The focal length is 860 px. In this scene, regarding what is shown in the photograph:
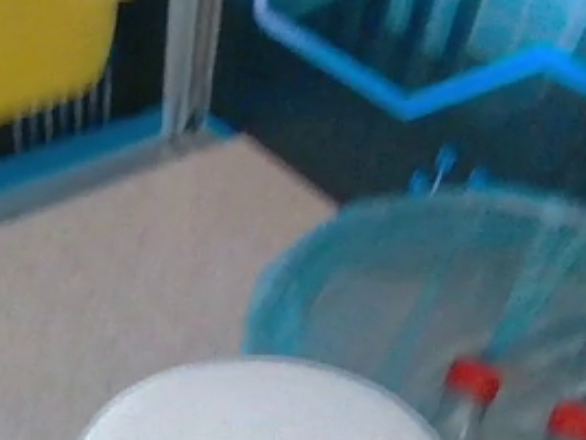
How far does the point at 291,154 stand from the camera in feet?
3.040

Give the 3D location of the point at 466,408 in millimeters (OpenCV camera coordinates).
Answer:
(99, 108, 493)

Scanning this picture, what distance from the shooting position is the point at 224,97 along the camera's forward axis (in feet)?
3.224

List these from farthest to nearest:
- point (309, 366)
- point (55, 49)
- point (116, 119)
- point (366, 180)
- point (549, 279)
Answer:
point (116, 119), point (366, 180), point (549, 279), point (55, 49), point (309, 366)

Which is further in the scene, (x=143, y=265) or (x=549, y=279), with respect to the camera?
(x=143, y=265)

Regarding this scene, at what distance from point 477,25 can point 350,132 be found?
0.612ft

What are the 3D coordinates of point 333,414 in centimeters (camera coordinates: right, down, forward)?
(0.4, 2.0, 8.9)

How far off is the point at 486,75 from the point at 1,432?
47.5 cm

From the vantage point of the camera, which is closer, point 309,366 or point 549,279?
point 309,366

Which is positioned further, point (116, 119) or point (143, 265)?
point (116, 119)

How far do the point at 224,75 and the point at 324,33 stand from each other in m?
0.175

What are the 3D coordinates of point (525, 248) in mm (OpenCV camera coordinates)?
(123, 15, 461)

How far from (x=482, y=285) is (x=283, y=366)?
1.292ft

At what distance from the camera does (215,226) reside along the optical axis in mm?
845

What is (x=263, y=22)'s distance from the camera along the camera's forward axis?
0.891 meters

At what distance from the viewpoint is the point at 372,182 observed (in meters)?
0.851

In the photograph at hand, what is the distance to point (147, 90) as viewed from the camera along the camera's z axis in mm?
979

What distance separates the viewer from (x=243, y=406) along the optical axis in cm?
8.9

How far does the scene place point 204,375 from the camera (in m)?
0.093

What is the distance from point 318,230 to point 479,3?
367mm

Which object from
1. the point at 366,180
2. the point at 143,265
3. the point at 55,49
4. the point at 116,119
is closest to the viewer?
the point at 55,49

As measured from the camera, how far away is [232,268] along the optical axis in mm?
800

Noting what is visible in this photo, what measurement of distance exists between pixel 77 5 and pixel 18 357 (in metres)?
0.599
